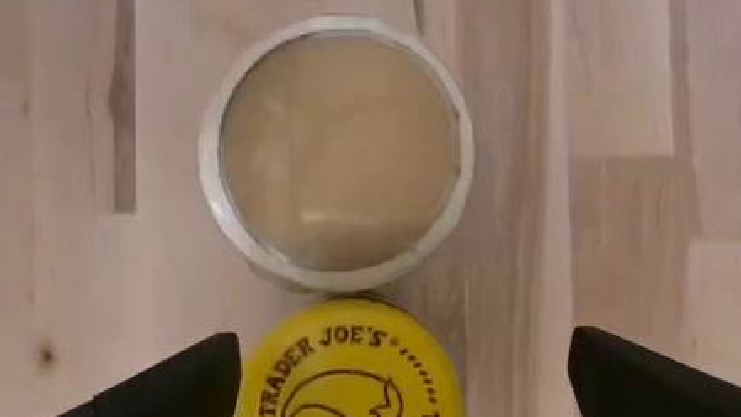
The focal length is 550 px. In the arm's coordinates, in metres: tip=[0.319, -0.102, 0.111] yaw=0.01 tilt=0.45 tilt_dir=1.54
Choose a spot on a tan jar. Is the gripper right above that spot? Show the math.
Tan jar: pixel (339, 147)
Where the gripper would land: (406, 359)
Gap right in the picture: about -0.014 m
Gap up in the picture: about 0.044 m
Picture right, in the arm's axes = (cos(yaw), sin(yaw)) = (cos(0.01), sin(0.01)) = (1.000, 0.010)
Picture up, in the arm's axes = (-sin(yaw), cos(yaw)) = (-0.010, 1.000)
Move = gap right * picture right + gap up * picture up = -0.014 * (1.000, 0.010) + 0.044 * (-0.010, 1.000) = (-0.014, 0.044) m
Goal = tip + move = (0.319, -0.102) + (-0.014, 0.044) = (0.305, -0.058) m
Length of the move = sqrt((-0.014)^2 + 0.044^2) = 0.046 m
Lined up (within 0.02 m)? 0.046 >= 0.02, so no
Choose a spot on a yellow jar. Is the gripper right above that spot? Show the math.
Yellow jar: pixel (349, 407)
Where the gripper would land: (406, 359)
Gap right in the picture: about -0.012 m
Gap up in the picture: about -0.010 m
Picture right, in the arm's axes = (cos(yaw), sin(yaw)) = (cos(0.01), sin(0.01)) = (1.000, 0.010)
Picture up, in the arm's axes = (-sin(yaw), cos(yaw)) = (-0.010, 1.000)
Move = gap right * picture right + gap up * picture up = -0.012 * (1.000, 0.010) + (-0.010) * (-0.010, 1.000) = (-0.012, -0.010) m
Goal = tip + move = (0.319, -0.102) + (-0.012, -0.010) = (0.307, -0.112) m
Length of the move = sqrt((-0.012)^2 + (-0.010)^2) = 0.016 m
Lined up (within 0.02 m)? 0.016 < 0.02, so yes
